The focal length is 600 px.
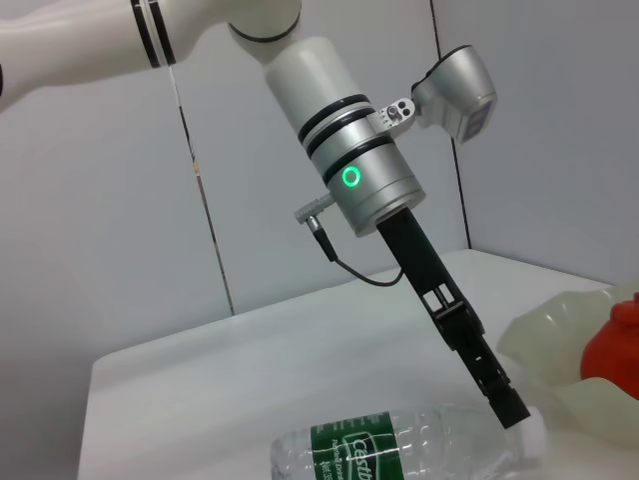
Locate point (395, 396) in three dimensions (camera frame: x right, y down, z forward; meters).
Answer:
(0.065, 0.144, 0.565)

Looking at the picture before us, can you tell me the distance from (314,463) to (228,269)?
58.1 cm

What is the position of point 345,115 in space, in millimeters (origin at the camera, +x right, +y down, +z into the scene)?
(12, -80, 384)

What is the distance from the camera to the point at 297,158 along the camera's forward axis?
930 millimetres

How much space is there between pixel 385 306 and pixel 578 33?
40.3cm

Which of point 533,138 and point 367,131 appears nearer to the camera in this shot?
point 367,131

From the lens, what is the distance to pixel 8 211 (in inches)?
33.33

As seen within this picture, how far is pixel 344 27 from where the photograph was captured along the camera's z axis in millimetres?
912

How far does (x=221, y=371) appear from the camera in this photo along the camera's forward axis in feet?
2.370

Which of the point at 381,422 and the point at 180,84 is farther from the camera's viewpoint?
the point at 180,84

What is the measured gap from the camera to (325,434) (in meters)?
0.392

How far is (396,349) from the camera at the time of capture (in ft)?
2.209

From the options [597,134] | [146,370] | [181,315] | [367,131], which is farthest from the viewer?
[181,315]

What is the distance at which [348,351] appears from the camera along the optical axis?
69.7 cm

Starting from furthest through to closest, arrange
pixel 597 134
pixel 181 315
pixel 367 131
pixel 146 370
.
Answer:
pixel 181 315 > pixel 146 370 > pixel 597 134 > pixel 367 131

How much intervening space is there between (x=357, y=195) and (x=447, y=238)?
0.661 m

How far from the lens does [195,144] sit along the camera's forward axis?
2.925 ft

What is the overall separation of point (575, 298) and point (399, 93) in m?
0.506

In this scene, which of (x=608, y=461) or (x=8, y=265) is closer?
(x=608, y=461)

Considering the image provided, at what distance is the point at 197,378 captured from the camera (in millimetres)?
716

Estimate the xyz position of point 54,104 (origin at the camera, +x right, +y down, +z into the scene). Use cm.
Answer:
(-37.3, -18.8, 83.8)

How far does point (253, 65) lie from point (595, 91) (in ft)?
1.541

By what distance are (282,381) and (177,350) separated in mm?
237
